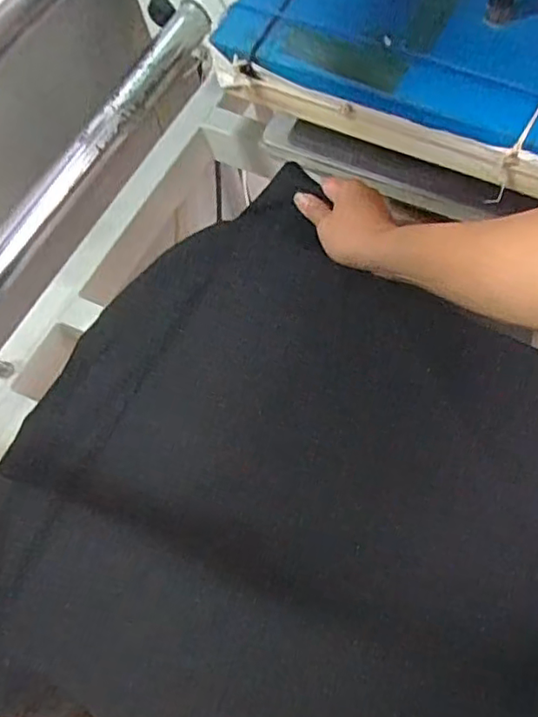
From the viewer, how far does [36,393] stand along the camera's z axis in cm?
73.0

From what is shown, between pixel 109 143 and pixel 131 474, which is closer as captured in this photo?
pixel 131 474

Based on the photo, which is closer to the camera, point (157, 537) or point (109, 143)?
point (157, 537)

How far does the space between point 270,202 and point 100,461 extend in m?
0.33

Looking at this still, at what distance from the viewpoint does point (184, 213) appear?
1.15 meters

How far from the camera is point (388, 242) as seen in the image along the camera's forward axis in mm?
543

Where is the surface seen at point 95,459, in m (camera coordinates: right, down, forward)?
(-0.151, 0.098, 0.527)

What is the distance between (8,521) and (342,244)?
40.2cm

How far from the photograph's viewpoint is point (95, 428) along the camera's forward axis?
0.55 m

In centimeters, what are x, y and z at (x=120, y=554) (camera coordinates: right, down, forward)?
(-12.5, 17.5, 49.2)

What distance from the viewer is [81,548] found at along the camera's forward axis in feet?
1.64

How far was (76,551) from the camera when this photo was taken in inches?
19.63

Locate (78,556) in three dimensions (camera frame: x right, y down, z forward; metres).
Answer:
(-0.160, 0.178, 0.496)

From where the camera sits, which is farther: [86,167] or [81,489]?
[86,167]

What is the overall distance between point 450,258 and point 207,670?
406 mm

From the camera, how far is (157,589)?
477mm

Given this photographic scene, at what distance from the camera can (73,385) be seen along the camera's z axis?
58.8 cm

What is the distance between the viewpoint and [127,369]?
582 mm

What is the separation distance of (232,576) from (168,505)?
0.09 metres

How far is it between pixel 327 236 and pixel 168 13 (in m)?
0.36

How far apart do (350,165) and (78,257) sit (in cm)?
36.4
